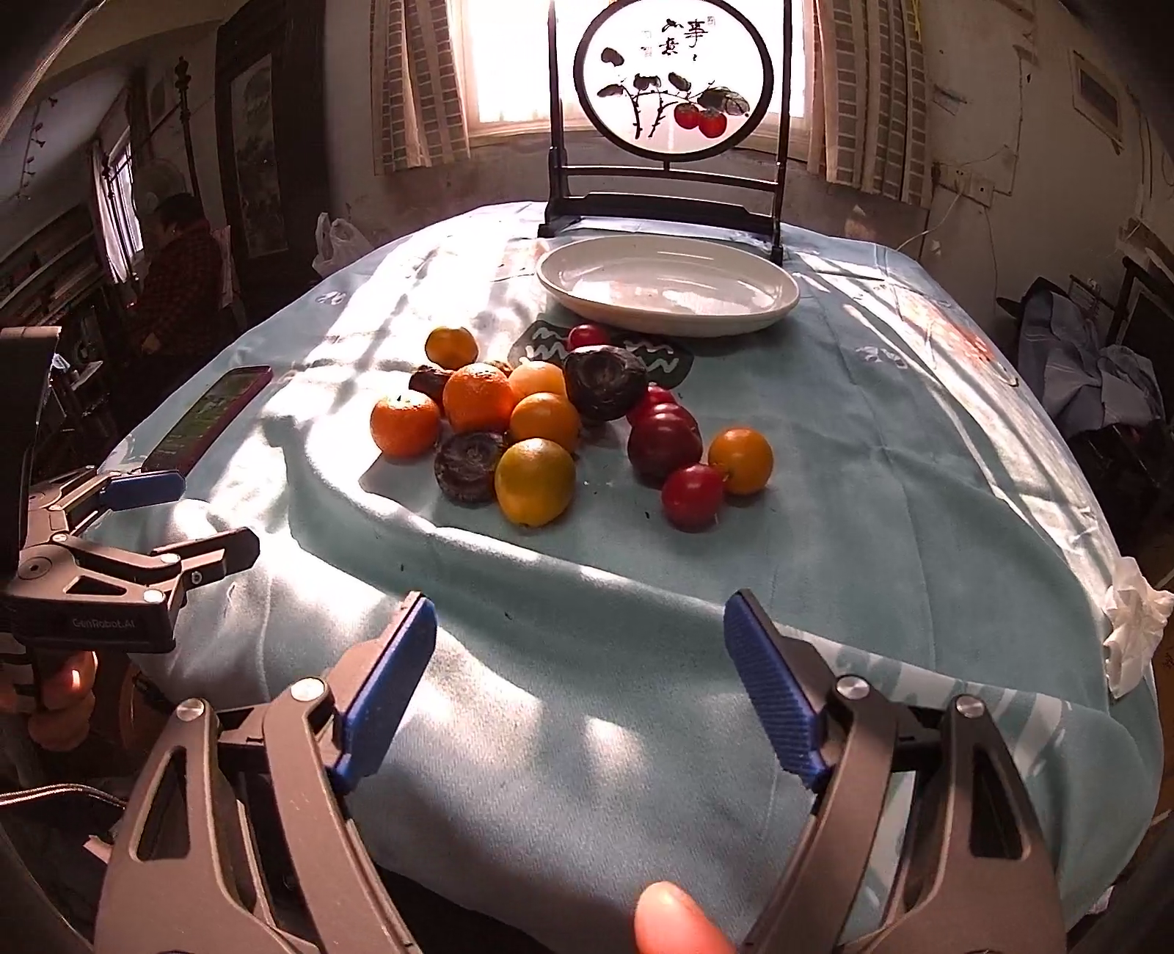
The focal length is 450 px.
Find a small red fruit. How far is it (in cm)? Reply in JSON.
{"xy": [690, 494], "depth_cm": 20.8}
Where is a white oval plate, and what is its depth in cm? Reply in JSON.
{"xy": [679, 286], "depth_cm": 43.5}
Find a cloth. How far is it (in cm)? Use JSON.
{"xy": [580, 750], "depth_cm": 13.0}
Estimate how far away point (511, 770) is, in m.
0.123
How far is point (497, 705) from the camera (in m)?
0.143
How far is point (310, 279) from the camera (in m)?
1.385
